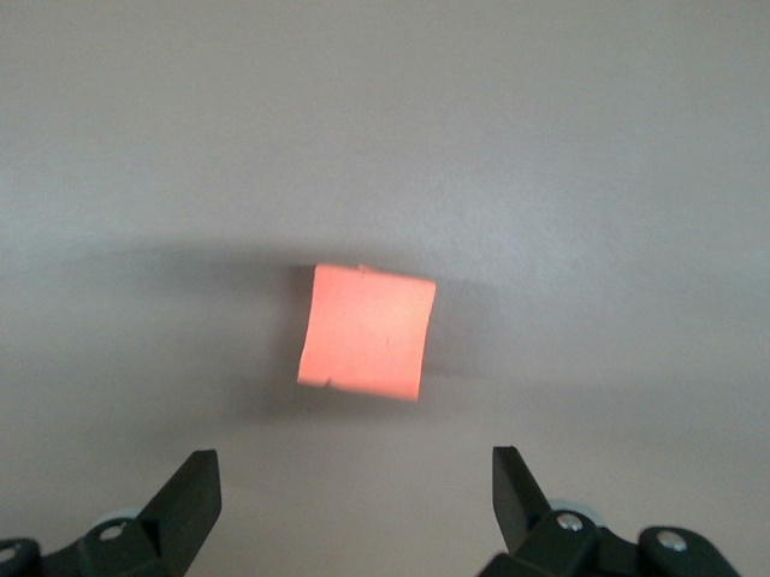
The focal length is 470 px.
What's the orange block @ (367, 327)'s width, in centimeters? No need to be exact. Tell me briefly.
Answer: Around 6 centimetres, I'd say.
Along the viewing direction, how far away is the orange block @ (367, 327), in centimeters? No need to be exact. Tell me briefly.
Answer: Roughly 25 centimetres.
